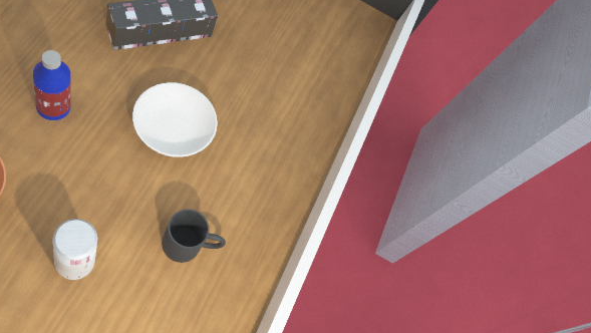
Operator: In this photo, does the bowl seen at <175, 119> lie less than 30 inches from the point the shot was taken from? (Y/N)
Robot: N
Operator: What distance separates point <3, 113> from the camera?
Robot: 42.0 inches
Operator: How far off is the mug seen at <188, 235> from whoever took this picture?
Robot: 42.6 inches
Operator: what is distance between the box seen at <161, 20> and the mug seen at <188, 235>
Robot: 17.1 inches
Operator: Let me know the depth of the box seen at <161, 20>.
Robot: 46.4 inches
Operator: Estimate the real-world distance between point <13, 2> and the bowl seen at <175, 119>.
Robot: 16.2 inches
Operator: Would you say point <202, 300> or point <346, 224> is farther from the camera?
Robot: point <346, 224>
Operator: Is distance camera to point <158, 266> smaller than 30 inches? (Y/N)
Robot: N
